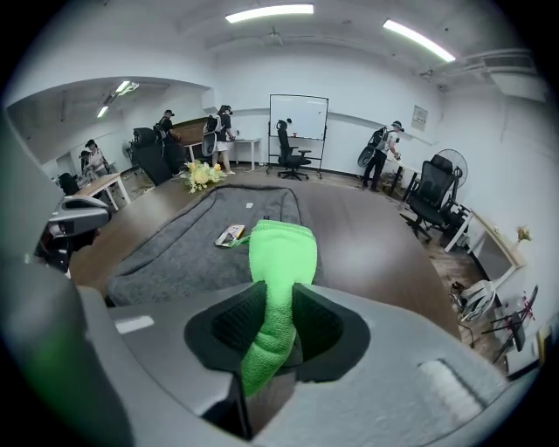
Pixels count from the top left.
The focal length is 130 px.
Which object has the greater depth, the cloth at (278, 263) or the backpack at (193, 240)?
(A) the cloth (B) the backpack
B
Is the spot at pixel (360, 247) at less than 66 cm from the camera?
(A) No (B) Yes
B
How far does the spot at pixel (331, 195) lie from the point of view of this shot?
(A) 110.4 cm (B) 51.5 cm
B
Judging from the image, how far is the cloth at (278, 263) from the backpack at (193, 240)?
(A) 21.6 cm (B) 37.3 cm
A
